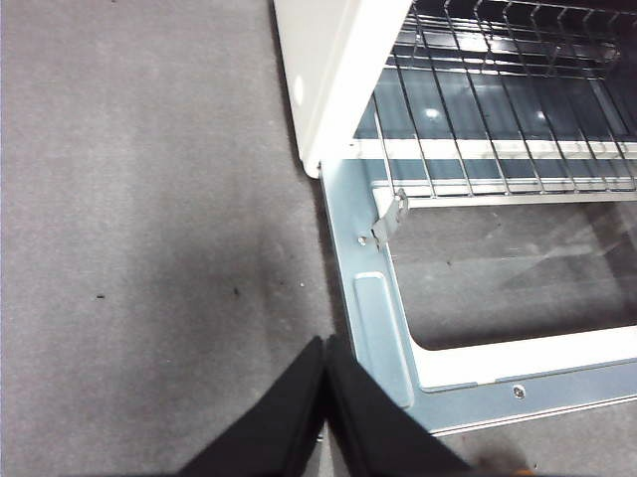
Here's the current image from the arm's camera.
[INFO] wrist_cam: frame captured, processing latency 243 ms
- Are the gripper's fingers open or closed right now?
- The gripper looks closed, with its dark fingertips meeting at a point.
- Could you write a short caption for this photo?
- A dark gripper reaches toward an open white and pale blue appliance with a wire rack, set on a grey surface.
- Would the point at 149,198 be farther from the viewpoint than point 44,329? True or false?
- True.
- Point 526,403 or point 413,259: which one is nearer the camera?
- Point 526,403 is nearer the lens.
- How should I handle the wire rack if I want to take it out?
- Make sure it's cool, then hold it by its front edge and ease it out gently without forcing or bending the thin wires.
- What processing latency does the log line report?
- The log line reports a processing latency of 243 ms.
